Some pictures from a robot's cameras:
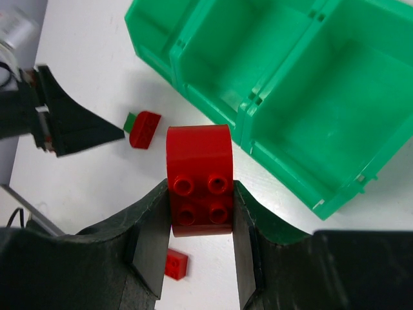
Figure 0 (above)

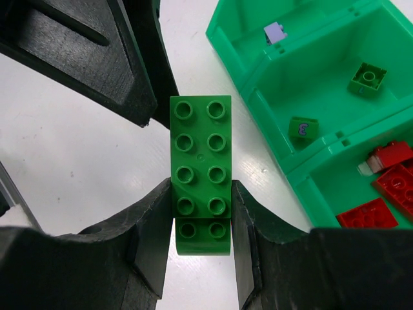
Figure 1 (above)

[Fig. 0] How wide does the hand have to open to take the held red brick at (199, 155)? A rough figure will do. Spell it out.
three centimetres
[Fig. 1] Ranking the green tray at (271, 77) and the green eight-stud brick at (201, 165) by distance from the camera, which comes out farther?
the green tray
